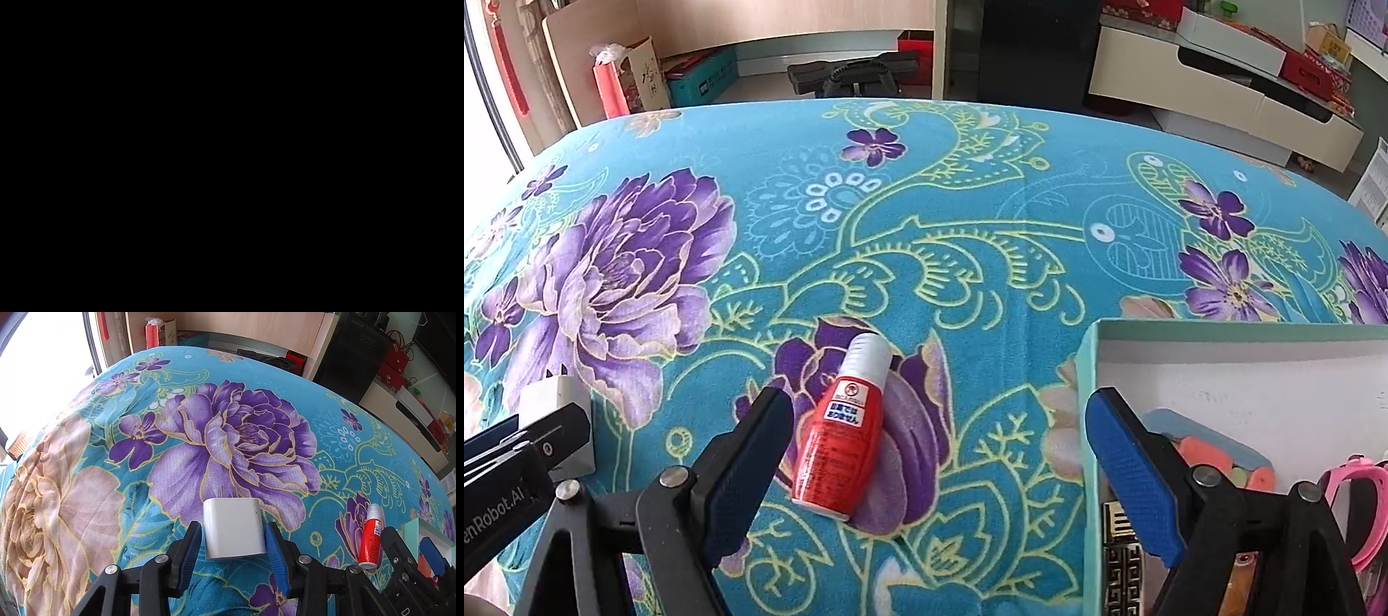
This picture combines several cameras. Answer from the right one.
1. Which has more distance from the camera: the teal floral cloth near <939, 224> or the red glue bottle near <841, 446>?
The teal floral cloth
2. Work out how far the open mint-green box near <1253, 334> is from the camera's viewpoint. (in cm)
Approximately 15.3 centimeters
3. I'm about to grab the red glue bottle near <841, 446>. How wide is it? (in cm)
Approximately 2.6 centimeters
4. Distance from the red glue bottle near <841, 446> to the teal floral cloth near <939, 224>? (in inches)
Approximately 5.2 inches
